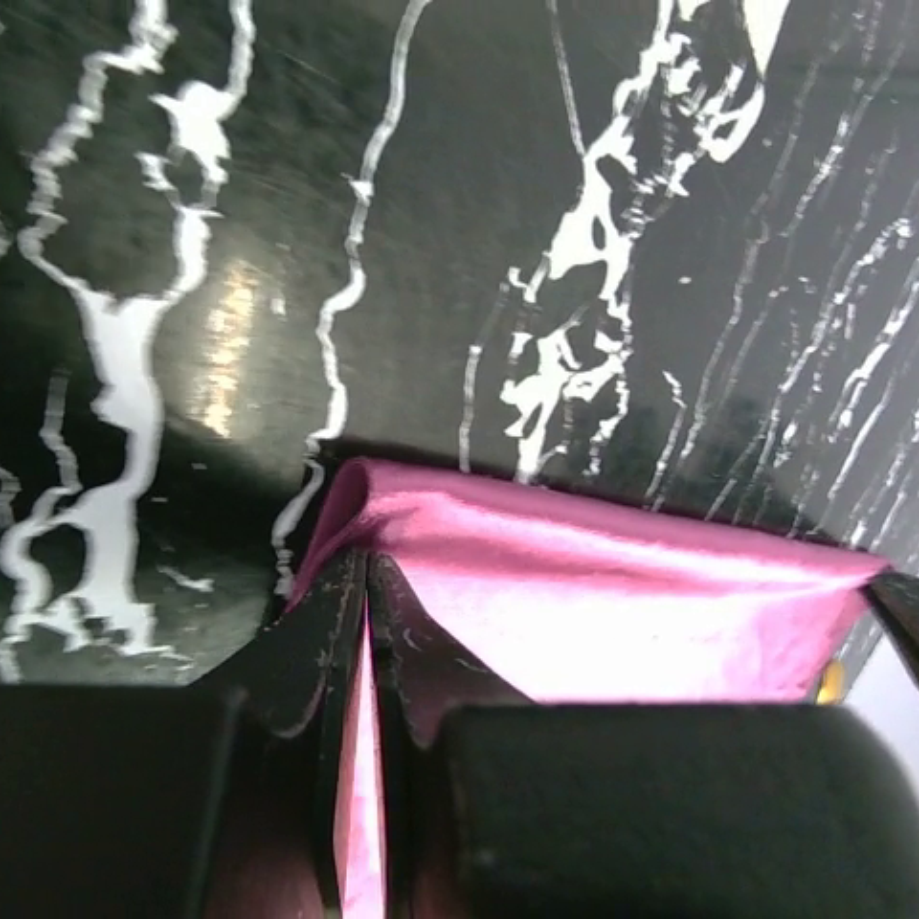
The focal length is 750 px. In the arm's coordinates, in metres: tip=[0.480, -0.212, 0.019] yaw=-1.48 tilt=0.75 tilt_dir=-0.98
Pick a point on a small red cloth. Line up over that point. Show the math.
Small red cloth: pixel (592, 602)
Where the gripper would land: (348, 552)
Error right in the image ≈ 0.093 m
Error up in the image ≈ -0.062 m
Image right, in the arm's axes = (cos(yaw), sin(yaw)) = (cos(-1.48), sin(-1.48)) = (0.091, -0.996)
Image up, in the arm's axes = (-sin(yaw), cos(yaw)) = (0.996, 0.091)
Move = error right × image right + error up × image up = 0.093 × (0.091, -0.996) + (-0.062) × (0.996, 0.091) = (-0.053, -0.098) m
Goal = tip + move = (0.480, -0.212) + (-0.053, -0.098) = (0.427, -0.310) m
Length of the move = √((-0.053)² + (-0.098)²) = 0.111 m
Already lined up (within 0.02 m)? 0.111 ≥ 0.02, so no
